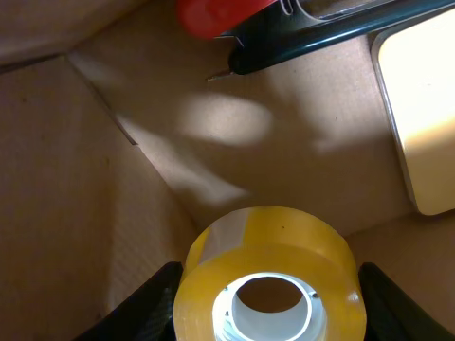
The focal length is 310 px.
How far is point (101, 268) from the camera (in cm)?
9.1
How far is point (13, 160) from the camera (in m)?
0.079
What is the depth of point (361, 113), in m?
0.122
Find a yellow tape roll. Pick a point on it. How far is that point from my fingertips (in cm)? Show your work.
Where the fingertips would meet: pixel (264, 279), depth: about 9.5 cm
Yellow tape roll: pixel (266, 242), depth: about 7.2 cm
Forward = object depth - fingertip depth = 7.2 - 9.5 = -2.3 cm
Right of the fingertips: about 0.1 cm
Down from the fingertips: about -1.7 cm
Distance = sqrt(forward^2 + right^2 + down^2) = sqrt((-2.3)^2 + 0.1^2 + (-1.7)^2) = 2.9 cm
